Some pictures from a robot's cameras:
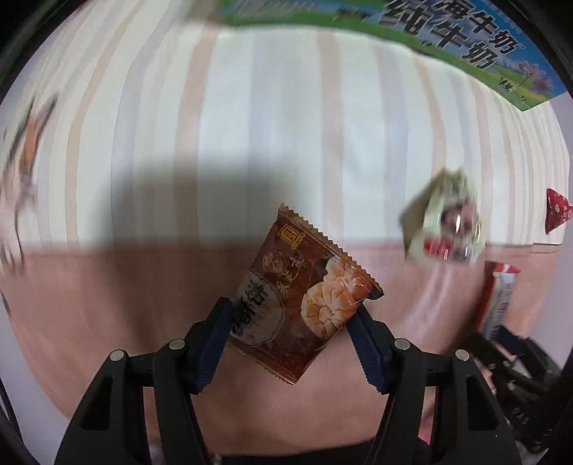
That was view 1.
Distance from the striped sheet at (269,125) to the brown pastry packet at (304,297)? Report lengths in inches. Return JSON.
{"answer_in": 4.2}
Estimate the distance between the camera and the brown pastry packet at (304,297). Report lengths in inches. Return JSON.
{"answer_in": 3.8}
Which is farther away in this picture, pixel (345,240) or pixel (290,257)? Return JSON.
{"answer": "pixel (345,240)"}
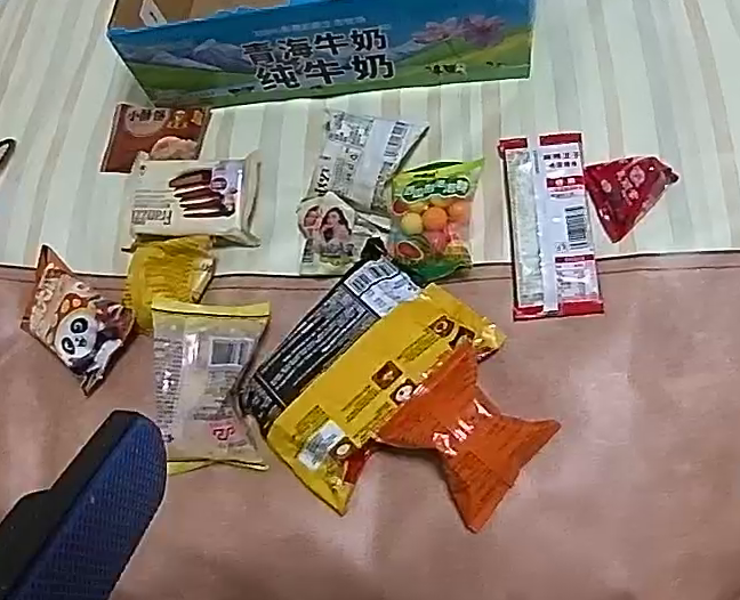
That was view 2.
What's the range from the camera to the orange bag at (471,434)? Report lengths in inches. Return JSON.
{"answer_in": 18.2}
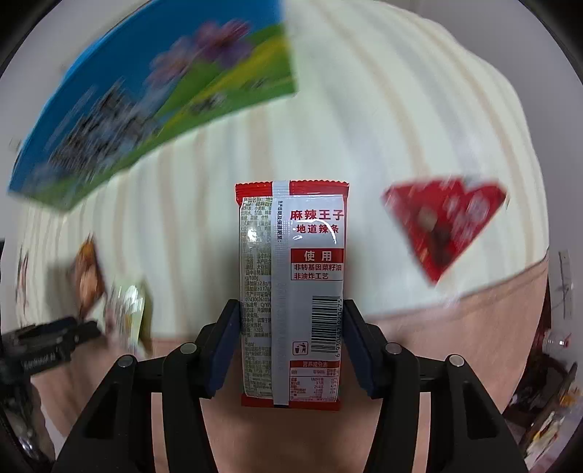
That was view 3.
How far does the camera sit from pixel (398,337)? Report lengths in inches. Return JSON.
{"answer_in": 4.2}
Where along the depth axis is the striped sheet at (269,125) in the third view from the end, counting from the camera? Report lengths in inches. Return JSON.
{"answer_in": 5.1}
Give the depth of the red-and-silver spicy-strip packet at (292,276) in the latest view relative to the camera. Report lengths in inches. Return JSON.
{"answer_in": 3.9}
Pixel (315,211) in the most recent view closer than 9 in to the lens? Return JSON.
{"answer": true}
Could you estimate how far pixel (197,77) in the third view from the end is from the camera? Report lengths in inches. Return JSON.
{"answer_in": 4.7}
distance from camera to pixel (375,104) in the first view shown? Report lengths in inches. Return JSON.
{"answer_in": 5.2}
